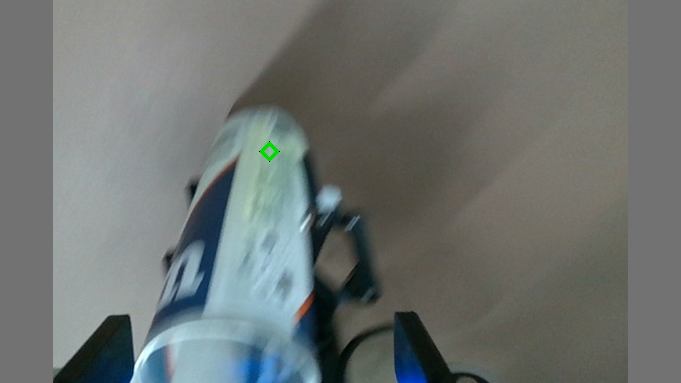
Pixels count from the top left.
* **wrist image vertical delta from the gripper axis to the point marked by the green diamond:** 5.0 cm up
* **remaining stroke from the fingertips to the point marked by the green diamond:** 12.4 cm
